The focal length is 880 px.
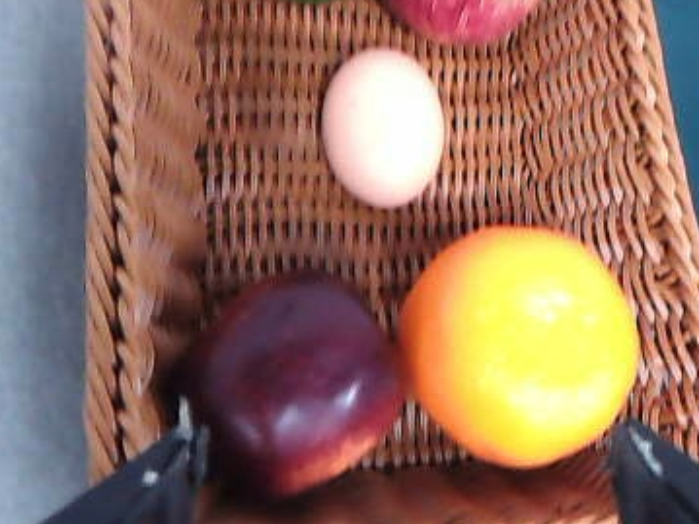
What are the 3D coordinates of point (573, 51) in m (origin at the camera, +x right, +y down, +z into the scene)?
(0.087, -0.082, 0.338)

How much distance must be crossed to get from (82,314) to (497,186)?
0.161 m

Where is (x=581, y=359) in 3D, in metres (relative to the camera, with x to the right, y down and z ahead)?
(0.070, 0.030, 0.265)

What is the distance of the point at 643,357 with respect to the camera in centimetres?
30.1

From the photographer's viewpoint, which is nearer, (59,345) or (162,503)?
(162,503)

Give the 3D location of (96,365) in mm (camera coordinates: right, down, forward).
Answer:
(-67, 27, 244)

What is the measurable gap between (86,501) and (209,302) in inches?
8.08

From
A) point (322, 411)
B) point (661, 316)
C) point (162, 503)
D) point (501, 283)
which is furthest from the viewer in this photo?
point (661, 316)

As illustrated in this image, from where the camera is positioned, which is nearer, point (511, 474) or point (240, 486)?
point (240, 486)

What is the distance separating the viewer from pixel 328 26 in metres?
0.350

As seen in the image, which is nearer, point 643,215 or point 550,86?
point 643,215

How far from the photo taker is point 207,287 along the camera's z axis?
0.310 meters

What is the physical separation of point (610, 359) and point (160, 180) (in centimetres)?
15.1

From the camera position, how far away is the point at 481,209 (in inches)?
13.49

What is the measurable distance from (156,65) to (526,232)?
0.434 feet

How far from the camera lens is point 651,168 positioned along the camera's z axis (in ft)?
1.001

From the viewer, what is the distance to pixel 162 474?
11.1cm

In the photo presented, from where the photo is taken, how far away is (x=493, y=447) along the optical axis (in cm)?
27.2

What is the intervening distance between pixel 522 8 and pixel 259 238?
0.419 ft

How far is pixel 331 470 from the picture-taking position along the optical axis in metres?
0.258

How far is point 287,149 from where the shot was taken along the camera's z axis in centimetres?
33.0

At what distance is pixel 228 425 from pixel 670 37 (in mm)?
275

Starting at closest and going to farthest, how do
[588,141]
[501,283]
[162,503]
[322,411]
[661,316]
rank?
[162,503] → [322,411] → [501,283] → [661,316] → [588,141]
